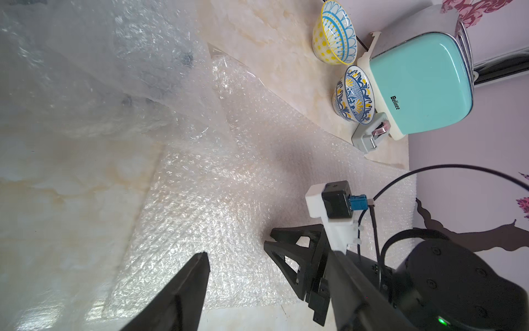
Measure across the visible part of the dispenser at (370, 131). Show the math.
Actual size ≈ 11.3 cm
Endpoints: (356, 148), (386, 115)
Size in the image = sqrt((386 - 356)^2 + (148 - 115)^2) = 45 px
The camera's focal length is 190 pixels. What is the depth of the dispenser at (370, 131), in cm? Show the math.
Depth = focal length * actual size / size in the image = 190 * 11.3 / 45 = 47.7 cm
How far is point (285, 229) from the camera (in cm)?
27.8
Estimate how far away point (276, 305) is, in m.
0.285
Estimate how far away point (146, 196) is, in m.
0.202
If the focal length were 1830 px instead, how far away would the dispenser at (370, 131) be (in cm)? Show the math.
Depth = focal length * actual size / size in the image = 1830 * 11.3 / 45 = 459.5 cm
